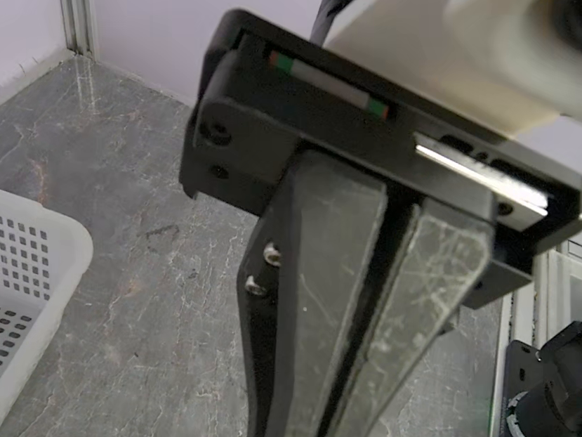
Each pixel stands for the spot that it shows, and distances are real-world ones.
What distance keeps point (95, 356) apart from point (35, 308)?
77 millimetres

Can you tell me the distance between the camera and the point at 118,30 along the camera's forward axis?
0.762 meters

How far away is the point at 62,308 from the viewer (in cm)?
35.4

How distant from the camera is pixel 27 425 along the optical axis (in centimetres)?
38.6

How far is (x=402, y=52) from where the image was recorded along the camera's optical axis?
10.4cm

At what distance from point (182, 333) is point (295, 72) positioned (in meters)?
0.408

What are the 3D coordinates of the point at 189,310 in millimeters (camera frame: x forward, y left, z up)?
(497, 110, -94)

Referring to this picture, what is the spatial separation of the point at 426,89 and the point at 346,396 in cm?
6.7

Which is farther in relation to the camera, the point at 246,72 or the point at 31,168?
the point at 31,168

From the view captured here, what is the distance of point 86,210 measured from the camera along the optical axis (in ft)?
1.817

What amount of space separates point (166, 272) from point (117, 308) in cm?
6.6

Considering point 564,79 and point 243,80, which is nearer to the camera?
point 564,79

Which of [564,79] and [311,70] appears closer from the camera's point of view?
[564,79]

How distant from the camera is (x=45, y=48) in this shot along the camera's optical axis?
0.749 m

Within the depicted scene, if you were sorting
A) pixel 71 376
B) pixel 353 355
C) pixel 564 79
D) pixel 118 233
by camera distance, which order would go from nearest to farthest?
pixel 564 79, pixel 353 355, pixel 71 376, pixel 118 233

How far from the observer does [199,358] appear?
0.463 m

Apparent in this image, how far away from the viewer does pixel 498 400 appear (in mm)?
510

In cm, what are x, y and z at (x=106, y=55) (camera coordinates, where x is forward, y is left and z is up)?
(79.6, 30.6, 24.6)

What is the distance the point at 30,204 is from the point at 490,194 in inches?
15.98

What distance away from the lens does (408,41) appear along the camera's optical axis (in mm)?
99

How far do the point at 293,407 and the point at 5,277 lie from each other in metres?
0.447

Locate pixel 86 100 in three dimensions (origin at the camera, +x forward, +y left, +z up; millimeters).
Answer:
(687, 294, 155)

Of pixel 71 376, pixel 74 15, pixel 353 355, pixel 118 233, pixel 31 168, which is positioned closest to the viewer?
pixel 353 355
